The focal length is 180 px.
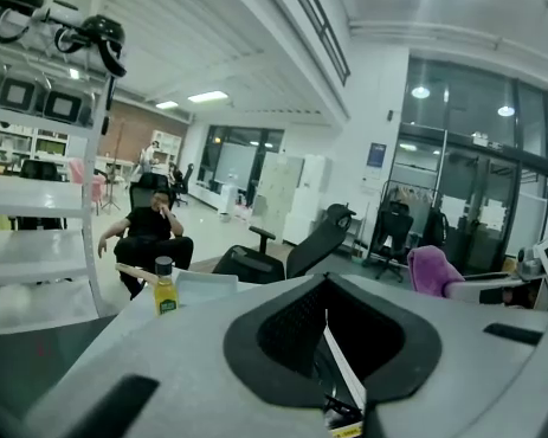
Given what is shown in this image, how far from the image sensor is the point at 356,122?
2823 mm

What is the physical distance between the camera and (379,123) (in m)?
2.591

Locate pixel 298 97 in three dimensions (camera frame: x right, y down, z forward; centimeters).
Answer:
(35.8, -218.4, 277.4)

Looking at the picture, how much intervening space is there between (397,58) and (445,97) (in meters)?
1.321

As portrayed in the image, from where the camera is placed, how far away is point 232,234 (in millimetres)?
3590

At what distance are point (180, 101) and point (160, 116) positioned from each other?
47.91 inches

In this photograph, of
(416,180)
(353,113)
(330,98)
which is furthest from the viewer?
(353,113)

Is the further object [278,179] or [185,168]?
[185,168]

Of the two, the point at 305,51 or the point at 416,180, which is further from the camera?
the point at 416,180

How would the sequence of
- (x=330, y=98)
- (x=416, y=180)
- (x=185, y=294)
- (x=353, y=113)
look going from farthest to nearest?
(x=353, y=113) → (x=416, y=180) → (x=330, y=98) → (x=185, y=294)

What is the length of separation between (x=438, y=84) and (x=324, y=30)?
2.571 meters

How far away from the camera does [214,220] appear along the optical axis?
4.235 meters

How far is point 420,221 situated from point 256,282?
3010 millimetres

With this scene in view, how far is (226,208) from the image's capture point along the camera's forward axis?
4.547m

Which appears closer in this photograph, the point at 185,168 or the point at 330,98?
the point at 330,98

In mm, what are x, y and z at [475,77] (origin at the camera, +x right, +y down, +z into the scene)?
(3899, -2765, 1403)

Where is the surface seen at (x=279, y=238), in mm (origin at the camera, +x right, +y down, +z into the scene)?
(106, 371, 3454)

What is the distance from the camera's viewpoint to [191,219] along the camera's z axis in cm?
395.4

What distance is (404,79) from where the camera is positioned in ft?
7.160

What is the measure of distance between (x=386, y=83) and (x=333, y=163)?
201.2cm

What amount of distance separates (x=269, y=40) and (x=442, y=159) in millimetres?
3276

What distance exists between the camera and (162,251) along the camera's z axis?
1.520 m

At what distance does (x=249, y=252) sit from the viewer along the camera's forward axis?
1538 mm
